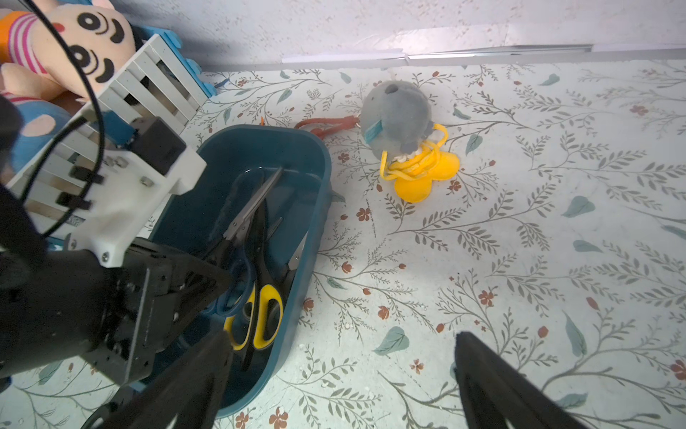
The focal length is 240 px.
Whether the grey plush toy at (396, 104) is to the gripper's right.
Yes.
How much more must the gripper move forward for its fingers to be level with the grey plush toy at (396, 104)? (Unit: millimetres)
198 mm.
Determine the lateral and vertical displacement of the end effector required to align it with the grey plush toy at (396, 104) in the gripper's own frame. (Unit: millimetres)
Right 55 mm, up 69 mm.
